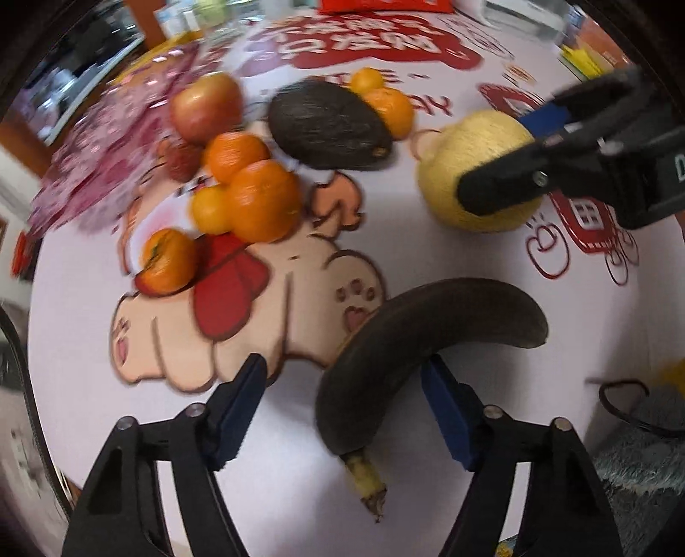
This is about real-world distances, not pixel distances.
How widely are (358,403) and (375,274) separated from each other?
6.9cm

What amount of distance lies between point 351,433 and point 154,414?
134 millimetres

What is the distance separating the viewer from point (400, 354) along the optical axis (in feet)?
0.342

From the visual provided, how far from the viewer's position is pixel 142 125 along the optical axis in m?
0.120

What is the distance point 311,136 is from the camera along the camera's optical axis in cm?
12.4

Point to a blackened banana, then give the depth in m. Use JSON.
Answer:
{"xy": [410, 342], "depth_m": 0.104}

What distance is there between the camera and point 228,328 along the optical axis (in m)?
0.140

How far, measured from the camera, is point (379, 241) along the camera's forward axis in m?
0.146

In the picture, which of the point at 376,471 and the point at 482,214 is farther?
the point at 376,471

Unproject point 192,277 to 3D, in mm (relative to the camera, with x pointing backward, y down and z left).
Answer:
(-142, -8, 90)

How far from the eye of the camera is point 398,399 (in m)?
0.123

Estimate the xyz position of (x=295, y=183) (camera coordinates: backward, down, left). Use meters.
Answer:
(-0.130, -0.057, 0.024)

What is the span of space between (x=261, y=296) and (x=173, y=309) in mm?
65

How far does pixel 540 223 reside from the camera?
0.465 ft

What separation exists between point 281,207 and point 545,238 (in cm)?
17.1

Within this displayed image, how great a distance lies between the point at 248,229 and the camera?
0.124m

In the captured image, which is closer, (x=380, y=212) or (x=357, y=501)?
(x=357, y=501)

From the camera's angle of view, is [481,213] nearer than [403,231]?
Yes
